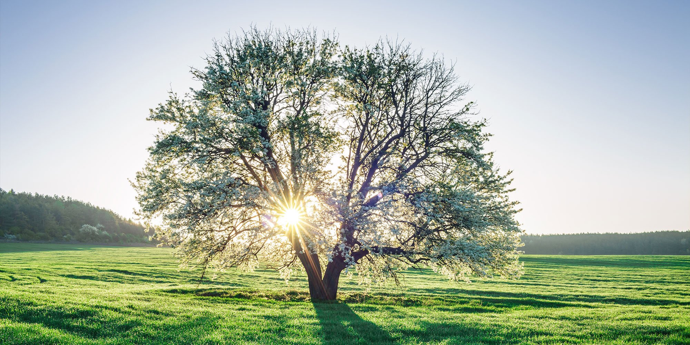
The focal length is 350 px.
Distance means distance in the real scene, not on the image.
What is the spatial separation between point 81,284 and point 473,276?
38091 millimetres

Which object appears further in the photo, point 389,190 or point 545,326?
point 389,190

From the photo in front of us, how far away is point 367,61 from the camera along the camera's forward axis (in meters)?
19.9

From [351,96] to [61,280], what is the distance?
29.6 m

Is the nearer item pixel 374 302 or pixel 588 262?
pixel 374 302

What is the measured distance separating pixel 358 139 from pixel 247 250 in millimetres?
9274

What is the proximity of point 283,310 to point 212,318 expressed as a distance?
12.1 feet

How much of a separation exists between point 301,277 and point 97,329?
31657 mm

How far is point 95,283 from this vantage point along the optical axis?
30.2m

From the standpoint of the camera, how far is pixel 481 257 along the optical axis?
57.2 feet

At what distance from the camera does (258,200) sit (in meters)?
18.3

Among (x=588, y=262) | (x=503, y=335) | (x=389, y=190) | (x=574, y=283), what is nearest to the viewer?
(x=503, y=335)

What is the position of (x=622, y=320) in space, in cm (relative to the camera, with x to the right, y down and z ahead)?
(1333, 709, 1677)

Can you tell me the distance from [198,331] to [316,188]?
29.2 feet

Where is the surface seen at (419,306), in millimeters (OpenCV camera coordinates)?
(4420, 7932, 20688)

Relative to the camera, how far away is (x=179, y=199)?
17969 millimetres

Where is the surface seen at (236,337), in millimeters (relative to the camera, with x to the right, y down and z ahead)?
(-3421, 5205, 11023)

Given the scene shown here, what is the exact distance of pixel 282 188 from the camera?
60.6 ft

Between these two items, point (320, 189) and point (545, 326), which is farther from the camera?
point (320, 189)

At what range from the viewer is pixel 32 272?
3394 cm

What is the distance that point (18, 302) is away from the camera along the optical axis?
14.0 meters

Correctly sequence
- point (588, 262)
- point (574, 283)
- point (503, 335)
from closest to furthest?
point (503, 335), point (574, 283), point (588, 262)

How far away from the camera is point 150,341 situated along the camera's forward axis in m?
10.3
